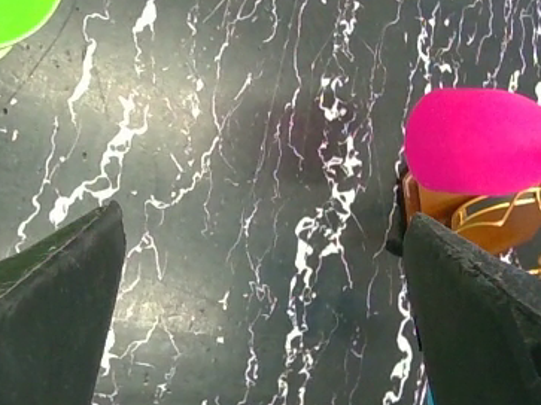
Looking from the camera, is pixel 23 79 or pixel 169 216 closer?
pixel 23 79

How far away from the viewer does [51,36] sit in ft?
1.360

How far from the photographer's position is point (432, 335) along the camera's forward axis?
0.411 feet

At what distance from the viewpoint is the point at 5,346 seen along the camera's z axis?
8.6 cm

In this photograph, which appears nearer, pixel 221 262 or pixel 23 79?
pixel 23 79

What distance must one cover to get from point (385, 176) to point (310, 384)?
0.695 ft

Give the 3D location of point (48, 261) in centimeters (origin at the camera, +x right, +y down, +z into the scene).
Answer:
(-4.0, 1.0, 10.5)

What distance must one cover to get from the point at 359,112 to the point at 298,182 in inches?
3.69

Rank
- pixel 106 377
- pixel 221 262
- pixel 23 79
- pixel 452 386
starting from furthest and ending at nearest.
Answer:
pixel 221 262 → pixel 106 377 → pixel 23 79 → pixel 452 386

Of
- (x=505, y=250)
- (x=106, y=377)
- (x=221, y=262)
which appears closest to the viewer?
(x=106, y=377)

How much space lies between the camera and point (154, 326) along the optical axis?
484 millimetres

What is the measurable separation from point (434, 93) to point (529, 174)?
3.65 inches

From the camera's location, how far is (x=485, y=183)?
0.401 metres

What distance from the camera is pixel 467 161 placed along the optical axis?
401mm

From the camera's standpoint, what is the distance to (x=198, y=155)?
483mm

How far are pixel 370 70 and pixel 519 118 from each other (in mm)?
199

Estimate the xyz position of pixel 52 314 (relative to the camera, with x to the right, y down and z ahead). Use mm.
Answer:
(-38, 20, 104)

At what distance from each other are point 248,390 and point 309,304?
0.307 ft

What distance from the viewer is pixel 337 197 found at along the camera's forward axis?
21.88 inches

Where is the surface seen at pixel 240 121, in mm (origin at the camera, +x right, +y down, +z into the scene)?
(-25, -70, 497)

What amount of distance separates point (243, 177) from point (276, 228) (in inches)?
2.24

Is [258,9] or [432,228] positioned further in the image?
[258,9]

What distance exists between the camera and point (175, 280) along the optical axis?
48.7cm
